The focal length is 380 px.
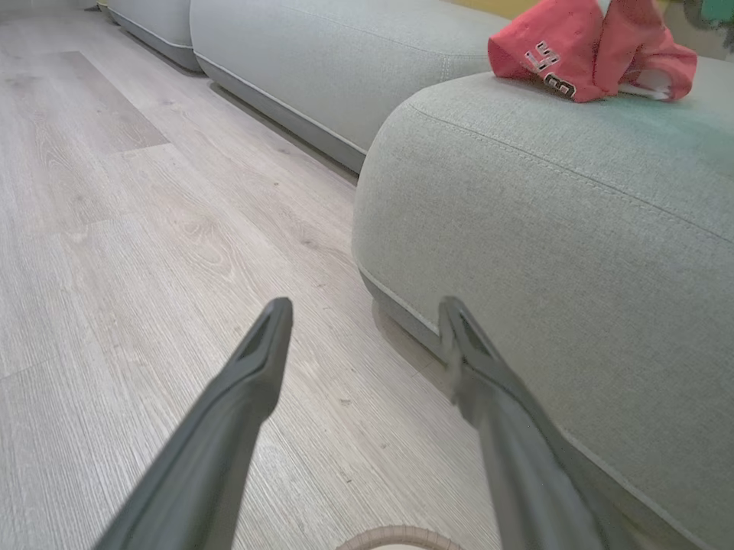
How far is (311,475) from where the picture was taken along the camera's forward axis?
1.415 ft

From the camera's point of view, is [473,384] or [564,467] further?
[473,384]

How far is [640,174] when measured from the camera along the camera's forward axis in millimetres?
296

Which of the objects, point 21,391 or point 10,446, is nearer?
point 10,446

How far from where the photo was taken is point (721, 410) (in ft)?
0.85

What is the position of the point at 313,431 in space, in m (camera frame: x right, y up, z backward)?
(-0.066, -0.194, -0.468)

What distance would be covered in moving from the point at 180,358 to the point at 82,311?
0.19m

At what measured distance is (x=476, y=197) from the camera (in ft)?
1.16

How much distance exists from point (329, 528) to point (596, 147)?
45.7 centimetres

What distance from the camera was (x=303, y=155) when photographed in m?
1.03

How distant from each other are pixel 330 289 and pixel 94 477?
0.39m

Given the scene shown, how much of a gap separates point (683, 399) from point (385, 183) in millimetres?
342

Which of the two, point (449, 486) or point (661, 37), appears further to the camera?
point (449, 486)

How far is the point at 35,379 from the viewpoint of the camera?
479 mm

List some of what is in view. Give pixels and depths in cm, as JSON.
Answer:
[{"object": "cushion", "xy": [576, 230], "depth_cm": 30.0}]

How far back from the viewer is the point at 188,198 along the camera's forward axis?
2.695 feet

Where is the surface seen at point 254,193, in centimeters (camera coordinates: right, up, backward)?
(-26.1, 19.0, -86.2)

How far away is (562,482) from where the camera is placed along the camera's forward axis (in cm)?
5.9
